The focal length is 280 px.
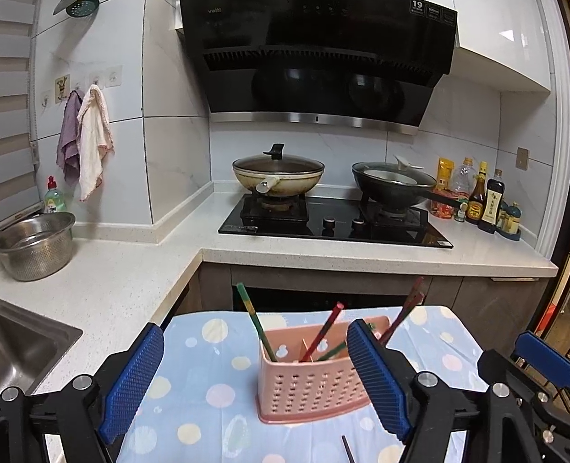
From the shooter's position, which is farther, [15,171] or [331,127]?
[331,127]

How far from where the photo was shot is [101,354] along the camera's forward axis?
347 mm

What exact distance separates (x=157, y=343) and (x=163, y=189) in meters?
0.76

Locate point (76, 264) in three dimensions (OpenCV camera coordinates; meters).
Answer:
(-0.547, 0.082, 0.594)

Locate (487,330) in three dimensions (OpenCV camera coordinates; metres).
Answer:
(0.784, 0.356, 0.820)

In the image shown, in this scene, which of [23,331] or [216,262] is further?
[216,262]

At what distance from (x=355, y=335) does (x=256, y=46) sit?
91.2 cm

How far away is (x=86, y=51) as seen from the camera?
0.53 meters

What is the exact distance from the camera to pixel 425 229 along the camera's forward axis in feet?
3.00

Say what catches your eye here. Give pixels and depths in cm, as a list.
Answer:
- pink perforated plastic utensil holder (312,387): 31.4 cm
- speckled white countertop (134,265): 61.5 cm

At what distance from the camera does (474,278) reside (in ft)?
2.43

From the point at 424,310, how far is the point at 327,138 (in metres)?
0.83

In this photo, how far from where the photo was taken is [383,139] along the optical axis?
45.46 inches

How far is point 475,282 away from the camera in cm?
74.6

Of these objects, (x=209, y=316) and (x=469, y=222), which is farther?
(x=469, y=222)

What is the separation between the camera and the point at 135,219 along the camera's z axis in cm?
71.9

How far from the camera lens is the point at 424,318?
0.57 metres

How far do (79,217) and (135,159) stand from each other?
0.31m
